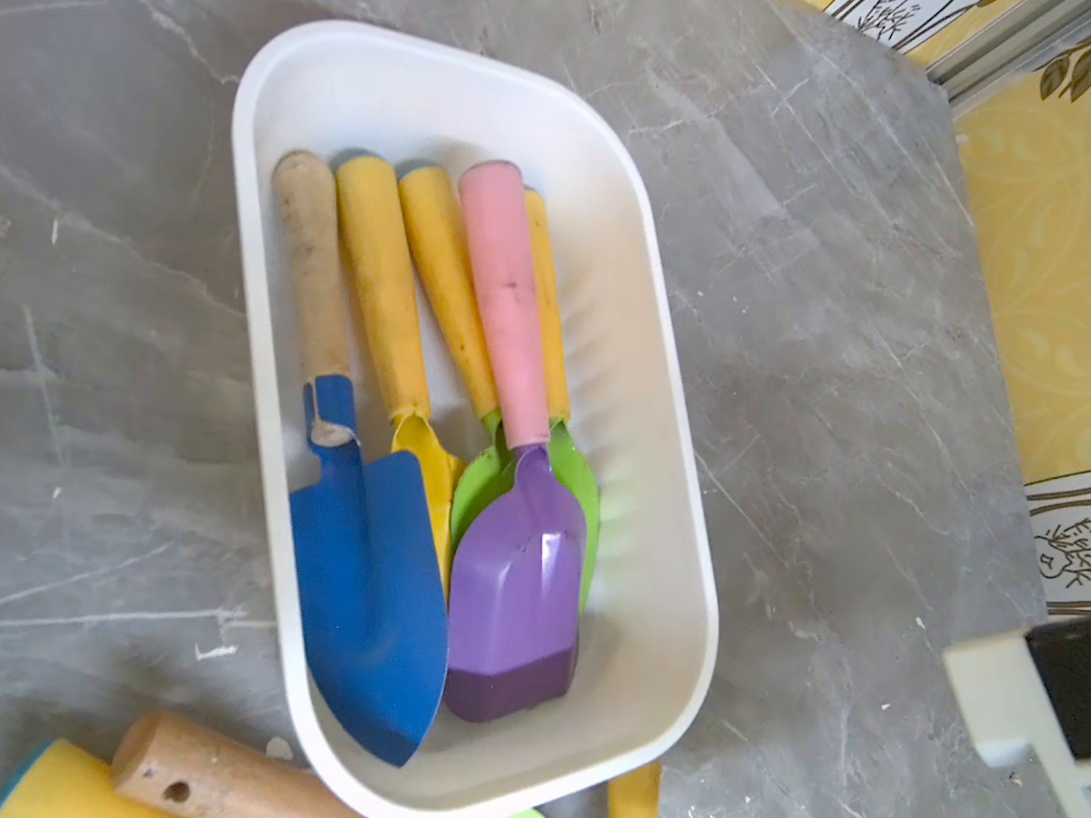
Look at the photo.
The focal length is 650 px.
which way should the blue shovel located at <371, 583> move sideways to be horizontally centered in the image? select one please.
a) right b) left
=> a
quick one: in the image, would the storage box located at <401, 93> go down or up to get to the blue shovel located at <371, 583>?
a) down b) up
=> a
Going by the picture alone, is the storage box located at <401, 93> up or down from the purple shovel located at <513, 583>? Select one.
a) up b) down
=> a
